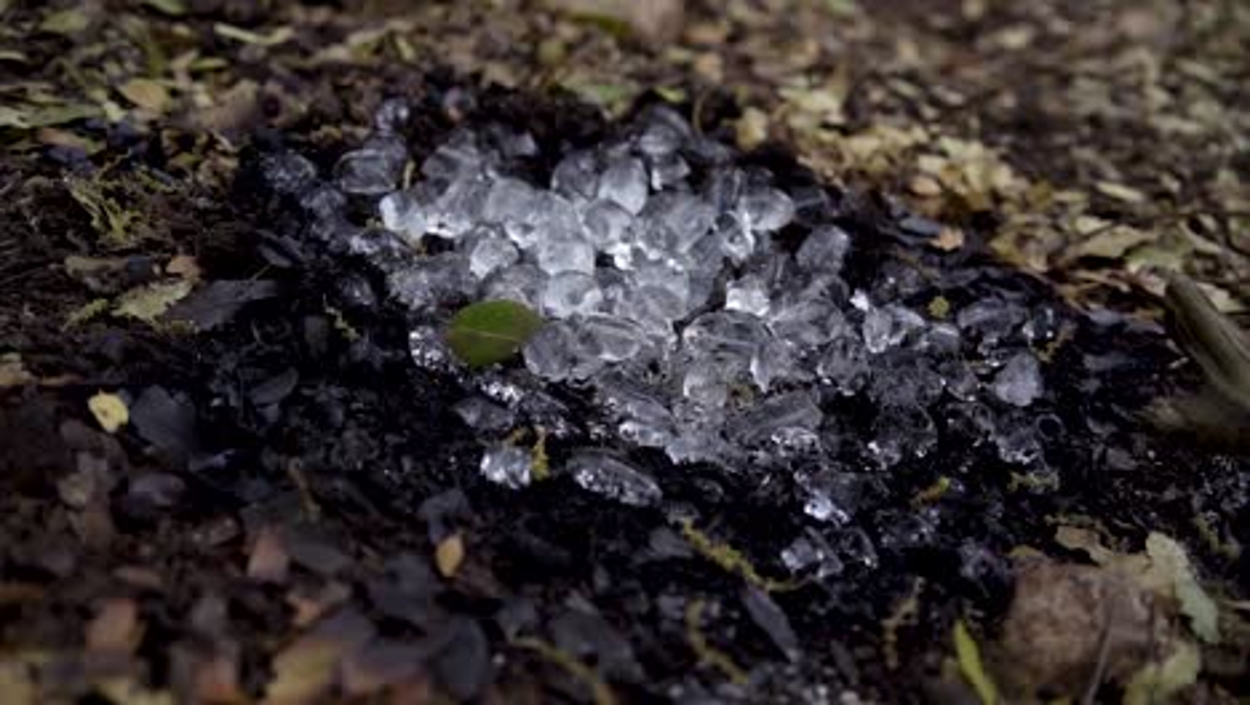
* **the small green leaf seen at column 490, row 332 major axis length:** 0.04 metres.
* **estimated 3D distance, the small green leaf seen at column 490, row 332 to the ice cube seen at column 612, row 479:** 0.09 metres.
* **the ice cube seen at column 612, row 479 long side:** 0.04 metres.
* **the small green leaf seen at column 490, row 332 observed depth:** 0.76 metres.
